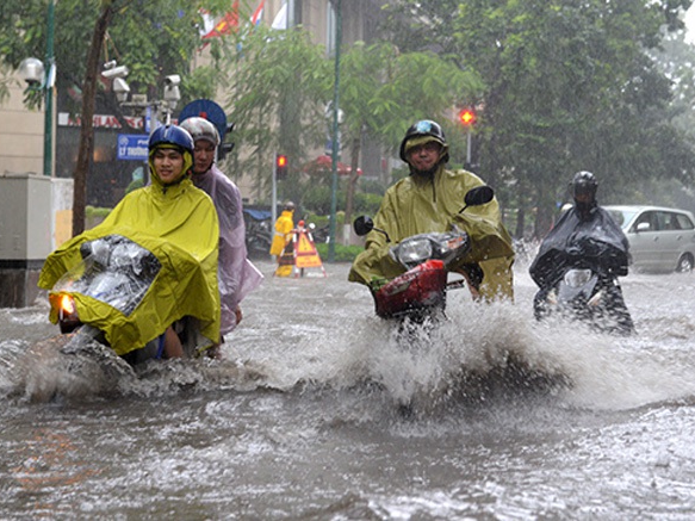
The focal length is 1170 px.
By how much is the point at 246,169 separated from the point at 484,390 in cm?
3205

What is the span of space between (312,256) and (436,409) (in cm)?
1738

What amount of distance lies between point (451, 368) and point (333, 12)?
47.5 metres

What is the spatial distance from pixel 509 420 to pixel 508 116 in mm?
34830

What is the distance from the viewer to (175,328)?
6.68 meters

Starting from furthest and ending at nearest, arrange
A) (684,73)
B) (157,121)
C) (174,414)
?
(684,73)
(157,121)
(174,414)

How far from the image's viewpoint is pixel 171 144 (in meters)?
6.45

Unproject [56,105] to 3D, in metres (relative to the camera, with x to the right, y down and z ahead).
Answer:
(-9.14, -4.87, 36.76)

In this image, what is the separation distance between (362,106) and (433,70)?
2.29m

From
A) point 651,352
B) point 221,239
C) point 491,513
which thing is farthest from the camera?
point 651,352

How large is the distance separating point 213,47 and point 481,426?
68.8 ft

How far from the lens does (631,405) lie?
6.25 meters

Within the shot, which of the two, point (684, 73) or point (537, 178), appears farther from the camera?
point (684, 73)

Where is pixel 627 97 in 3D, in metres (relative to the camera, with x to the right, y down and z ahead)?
(10.78, -6.28, 45.06)

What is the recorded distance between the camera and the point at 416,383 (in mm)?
5630

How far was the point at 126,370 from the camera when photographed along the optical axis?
6.29 m

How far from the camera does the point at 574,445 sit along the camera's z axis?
5.04 m

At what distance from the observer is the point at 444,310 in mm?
5751

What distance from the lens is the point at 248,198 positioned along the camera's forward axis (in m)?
45.3

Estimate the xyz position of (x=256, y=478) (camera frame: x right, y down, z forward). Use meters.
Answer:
(-0.34, 0.81, 4.34)

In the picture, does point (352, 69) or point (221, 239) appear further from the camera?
point (352, 69)

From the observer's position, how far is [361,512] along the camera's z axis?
3.79 m
